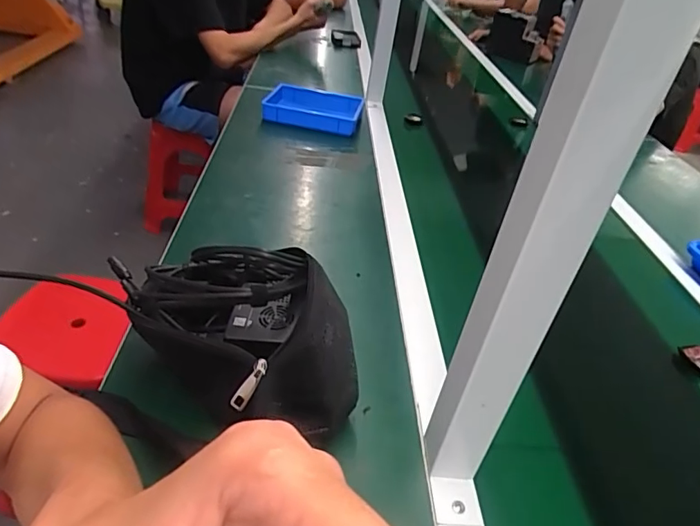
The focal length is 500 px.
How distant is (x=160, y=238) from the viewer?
69.28 inches

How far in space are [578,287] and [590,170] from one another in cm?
45.2

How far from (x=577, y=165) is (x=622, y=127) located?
0.027m

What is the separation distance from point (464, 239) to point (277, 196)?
1.000 ft

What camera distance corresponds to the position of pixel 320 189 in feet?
2.750

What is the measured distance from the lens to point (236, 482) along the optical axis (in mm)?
119

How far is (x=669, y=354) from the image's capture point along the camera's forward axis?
61.1 cm

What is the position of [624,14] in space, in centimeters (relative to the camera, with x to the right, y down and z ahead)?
(12.1, -10.9, 22.1)

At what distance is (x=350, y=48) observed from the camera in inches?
61.55

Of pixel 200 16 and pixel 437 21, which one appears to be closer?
pixel 200 16

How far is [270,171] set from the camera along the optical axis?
0.862m

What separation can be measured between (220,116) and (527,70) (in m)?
1.043

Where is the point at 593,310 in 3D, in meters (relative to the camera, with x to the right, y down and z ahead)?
(0.321, 0.063, 0.662)

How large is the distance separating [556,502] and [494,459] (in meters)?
0.061

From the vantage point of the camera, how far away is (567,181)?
0.876 ft

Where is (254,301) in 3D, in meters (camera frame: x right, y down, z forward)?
(-0.075, 0.030, 0.394)

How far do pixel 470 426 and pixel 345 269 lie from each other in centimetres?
30.2

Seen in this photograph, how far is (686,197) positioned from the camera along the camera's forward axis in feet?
3.437

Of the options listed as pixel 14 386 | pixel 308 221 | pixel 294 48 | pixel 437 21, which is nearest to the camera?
pixel 14 386

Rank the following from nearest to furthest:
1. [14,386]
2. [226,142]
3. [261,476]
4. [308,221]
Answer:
[261,476], [14,386], [308,221], [226,142]

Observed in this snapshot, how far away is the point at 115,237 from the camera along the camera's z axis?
1793 mm

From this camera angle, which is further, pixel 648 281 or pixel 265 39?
pixel 265 39

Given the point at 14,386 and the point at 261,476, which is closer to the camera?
the point at 261,476
